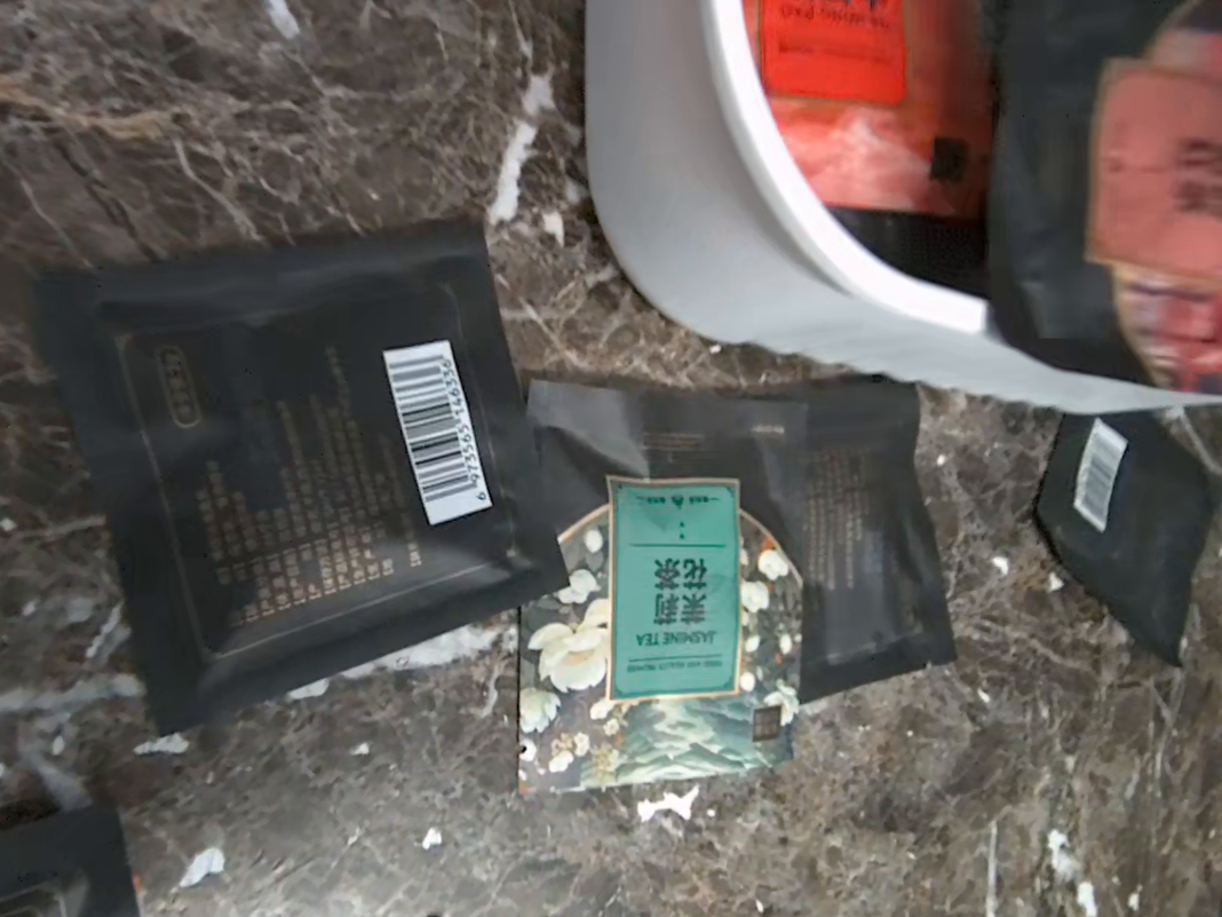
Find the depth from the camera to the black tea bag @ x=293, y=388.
Roughly 6 inches.
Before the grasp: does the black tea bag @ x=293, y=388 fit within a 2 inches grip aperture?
No.
